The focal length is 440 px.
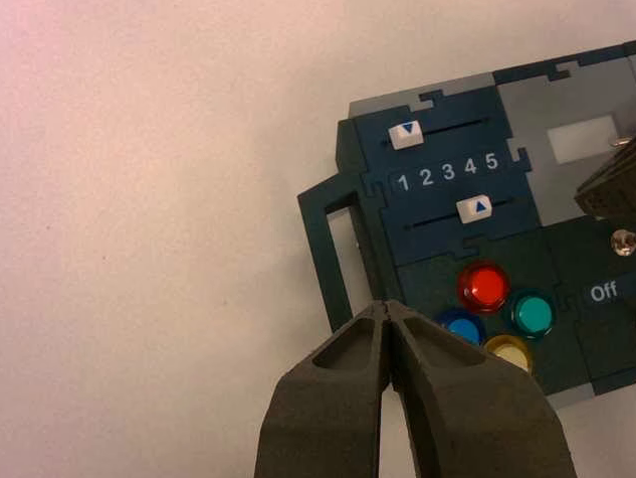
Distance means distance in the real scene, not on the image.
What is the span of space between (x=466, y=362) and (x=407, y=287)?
17.2 centimetres

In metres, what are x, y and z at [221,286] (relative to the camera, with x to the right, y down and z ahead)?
(-0.075, 0.037, 0.350)

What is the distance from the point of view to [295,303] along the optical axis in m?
0.35

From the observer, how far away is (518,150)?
10.86 inches

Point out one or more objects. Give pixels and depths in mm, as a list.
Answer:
- small white squarish knob [474, 208]: 256 mm

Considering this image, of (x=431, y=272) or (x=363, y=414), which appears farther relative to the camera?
(x=431, y=272)

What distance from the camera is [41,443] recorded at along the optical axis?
1.098 feet

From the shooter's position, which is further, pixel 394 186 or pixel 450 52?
pixel 450 52

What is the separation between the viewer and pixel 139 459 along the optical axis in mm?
331

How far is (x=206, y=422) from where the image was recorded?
0.34 metres

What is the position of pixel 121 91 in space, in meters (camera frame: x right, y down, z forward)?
(-0.162, -0.123, 0.375)

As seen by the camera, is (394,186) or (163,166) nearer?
(394,186)

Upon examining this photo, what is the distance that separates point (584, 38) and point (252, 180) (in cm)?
32.8

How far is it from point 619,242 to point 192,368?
1.035 feet

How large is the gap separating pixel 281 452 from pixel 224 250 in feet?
0.96

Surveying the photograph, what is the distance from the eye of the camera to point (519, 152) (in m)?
0.28

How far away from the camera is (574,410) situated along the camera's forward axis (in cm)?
32.9

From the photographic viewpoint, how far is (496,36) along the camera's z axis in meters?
0.38
